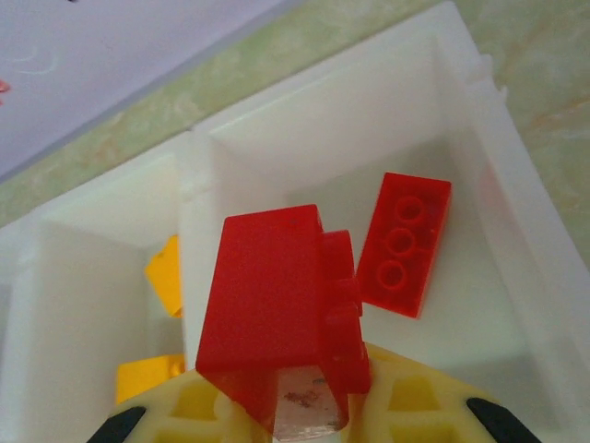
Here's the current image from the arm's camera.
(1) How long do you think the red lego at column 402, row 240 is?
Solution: 2.4 inches
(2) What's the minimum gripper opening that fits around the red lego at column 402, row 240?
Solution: 1.3 inches
